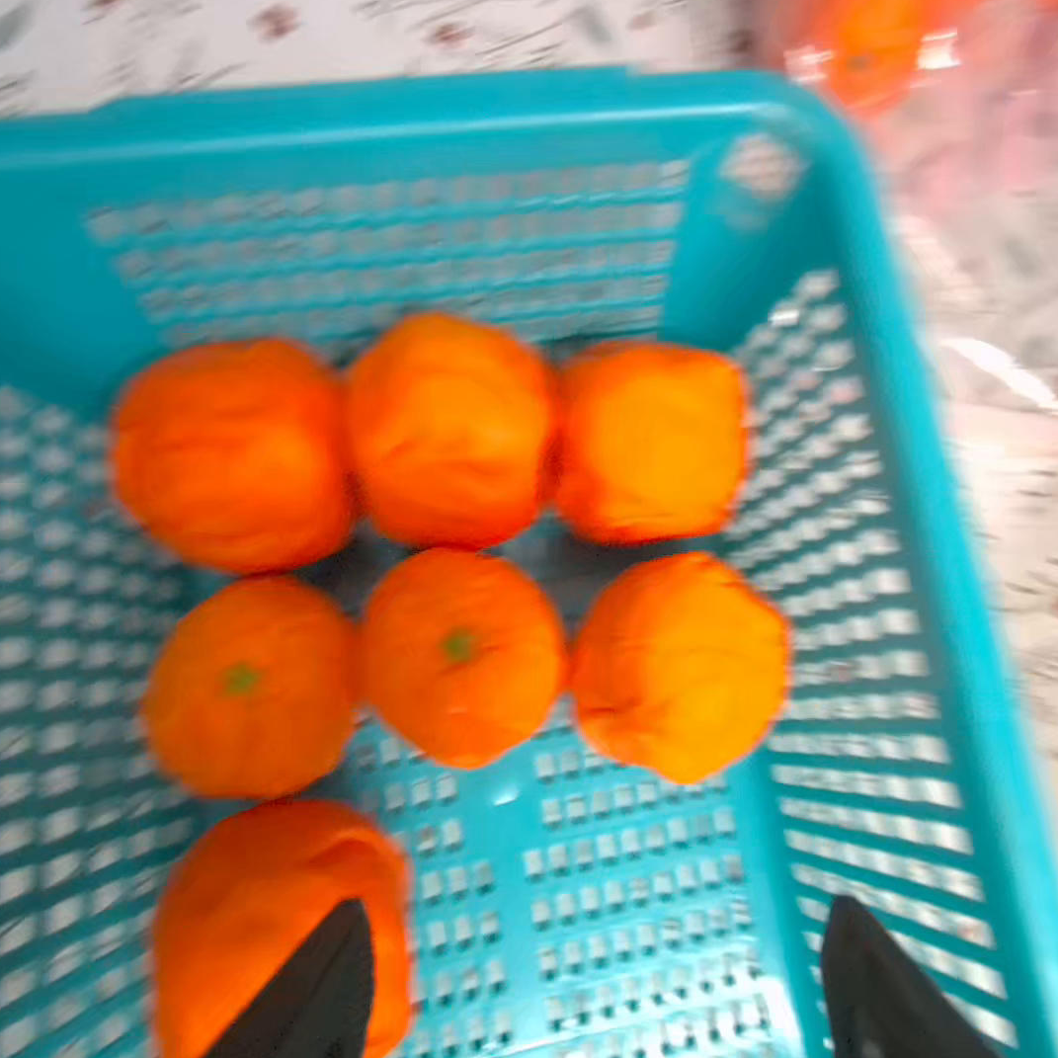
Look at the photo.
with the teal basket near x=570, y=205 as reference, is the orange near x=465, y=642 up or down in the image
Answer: down
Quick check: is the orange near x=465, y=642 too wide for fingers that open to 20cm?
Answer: no
